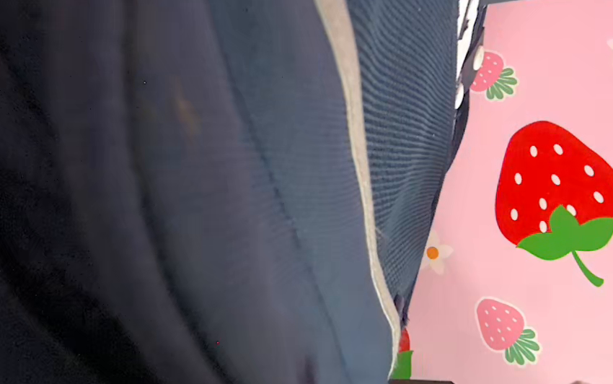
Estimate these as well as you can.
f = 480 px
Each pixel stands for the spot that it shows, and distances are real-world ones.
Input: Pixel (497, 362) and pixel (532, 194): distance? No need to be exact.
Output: Approx. 235 millimeters
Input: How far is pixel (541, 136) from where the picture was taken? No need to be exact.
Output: Approx. 732 millimeters
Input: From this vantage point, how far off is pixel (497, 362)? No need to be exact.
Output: Approx. 738 millimeters
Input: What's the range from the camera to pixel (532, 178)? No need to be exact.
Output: Approx. 734 millimeters
